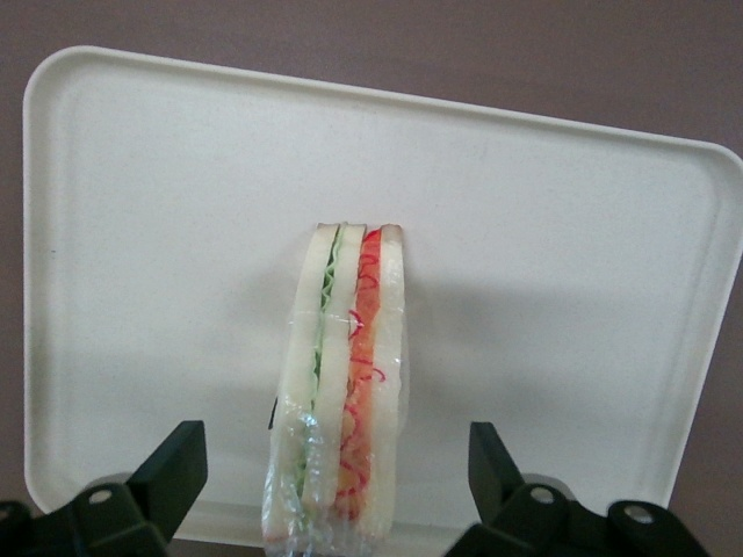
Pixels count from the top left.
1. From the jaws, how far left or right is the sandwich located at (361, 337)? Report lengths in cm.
Right 0.7 centimeters.
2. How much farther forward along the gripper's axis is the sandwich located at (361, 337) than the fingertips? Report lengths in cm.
4.2 centimeters.
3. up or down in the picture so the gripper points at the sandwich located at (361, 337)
Up.
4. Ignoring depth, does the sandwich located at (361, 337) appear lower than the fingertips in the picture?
No.
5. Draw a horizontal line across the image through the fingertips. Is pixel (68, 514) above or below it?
Below.
